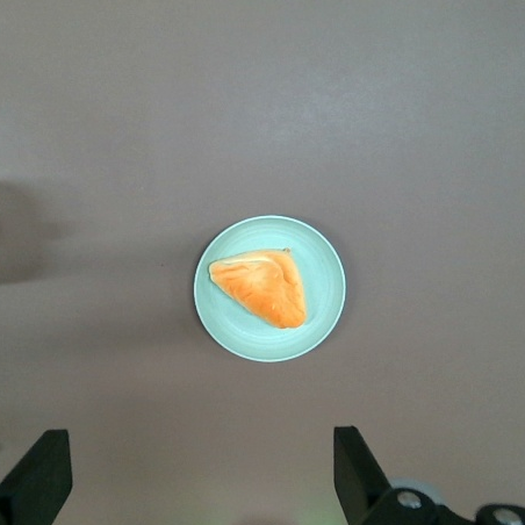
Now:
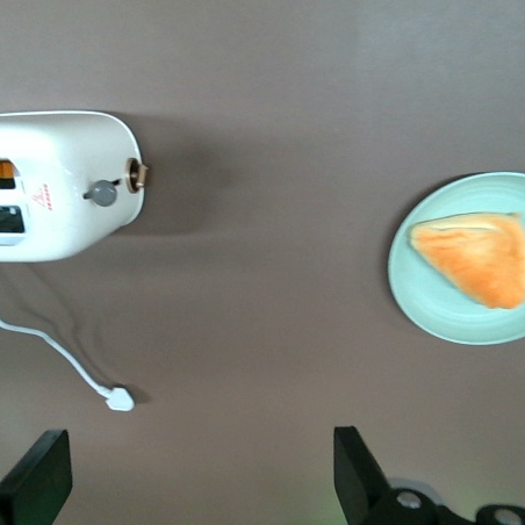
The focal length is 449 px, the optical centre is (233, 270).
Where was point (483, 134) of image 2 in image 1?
[253, 188]
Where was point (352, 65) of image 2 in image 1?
[147, 138]
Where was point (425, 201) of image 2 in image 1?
[216, 241]
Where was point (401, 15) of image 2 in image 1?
[178, 101]
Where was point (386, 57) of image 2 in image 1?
[171, 132]
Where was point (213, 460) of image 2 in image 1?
[65, 506]
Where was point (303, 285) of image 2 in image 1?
[130, 321]
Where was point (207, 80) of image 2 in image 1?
[32, 151]
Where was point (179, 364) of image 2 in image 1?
[25, 407]
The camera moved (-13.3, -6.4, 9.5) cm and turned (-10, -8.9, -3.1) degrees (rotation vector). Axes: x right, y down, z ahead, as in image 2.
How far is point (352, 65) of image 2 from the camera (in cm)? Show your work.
Match in image 1: (147, 138)
Lens distortion: small
Corrected for the turn = (147, 138) rotated by (10, 8.9, 3.1) degrees = (224, 47)
Shift in x = 224 - 352 = -128 px
Pixels from centre = 224 - 233 = -9 px
Depth = (focal length * move right - pixels from centre * move ahead) / shift = (449 * (-13.3) - (-9) * 9.5) / (-128) = (-5971.7 - (-85.5)) / (-128) = -5886.2 / (-128) = 46.0 cm
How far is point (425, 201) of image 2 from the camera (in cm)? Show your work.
Match in image 1: (216, 241)
Lens distortion: small
Corrected for the turn = (216, 241) rotated by (10, 8.9, 3.1) degrees = (290, 161)
Shift in x = 290 - 425 = -135 px
Pixels from centre = 290 - 233 = 57 px
Depth = (focal length * move right - pixels from centre * move ahead) / shift = (449 * (-13.3) - 57 * 9.5) / (-135) = (-5971.7 - 541.5) / (-135) = -6513.2 / (-135) = 48.2 cm
